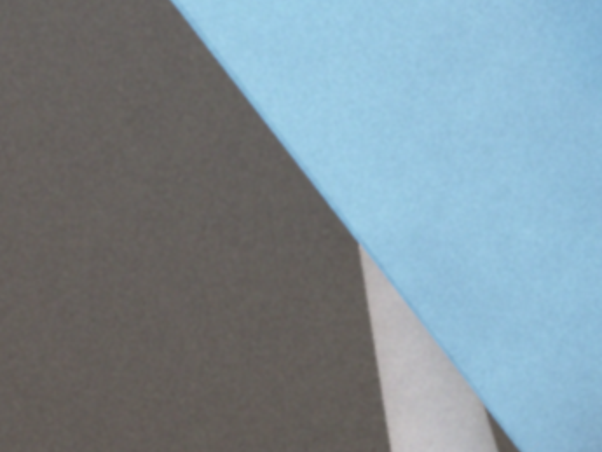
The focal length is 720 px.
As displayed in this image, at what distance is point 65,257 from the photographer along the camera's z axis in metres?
0.94

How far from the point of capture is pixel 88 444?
1.14m

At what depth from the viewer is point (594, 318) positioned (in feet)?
0.73

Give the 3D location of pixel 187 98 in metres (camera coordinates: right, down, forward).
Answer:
(-0.130, -0.145, 0.829)

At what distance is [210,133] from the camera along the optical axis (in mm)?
853

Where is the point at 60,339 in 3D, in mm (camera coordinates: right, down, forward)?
(-344, 162, 1019)

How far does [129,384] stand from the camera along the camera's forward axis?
1.07 m

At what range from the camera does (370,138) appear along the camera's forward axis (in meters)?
0.19

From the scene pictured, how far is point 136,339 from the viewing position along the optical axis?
40.26 inches

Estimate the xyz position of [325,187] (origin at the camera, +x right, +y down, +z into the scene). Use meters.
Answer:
(0.006, -0.010, 0.195)

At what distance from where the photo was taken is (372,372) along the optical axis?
1.07 meters

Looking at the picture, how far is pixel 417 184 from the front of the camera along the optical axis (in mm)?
195
